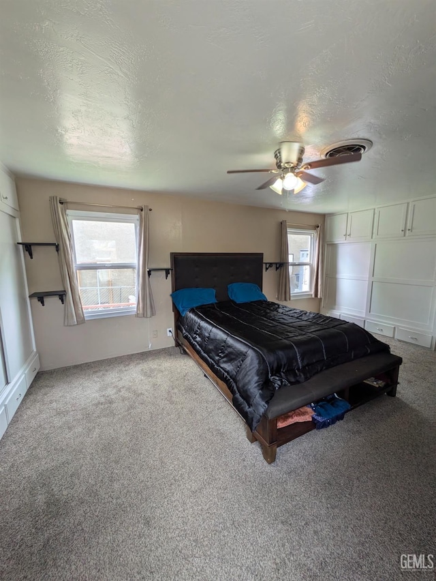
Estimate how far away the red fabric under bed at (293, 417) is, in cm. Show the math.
Endpoints: (276, 421), (314, 412)
True size ≈ 30.8 cm
Size in the image = sqrt((314 - 276)^2 + (421 - 412)^2) = 39 px
Focal length ≈ 230 px
Depth = focal length * true size / size in the image = 230 * 30.8 / 39 = 181.6 cm
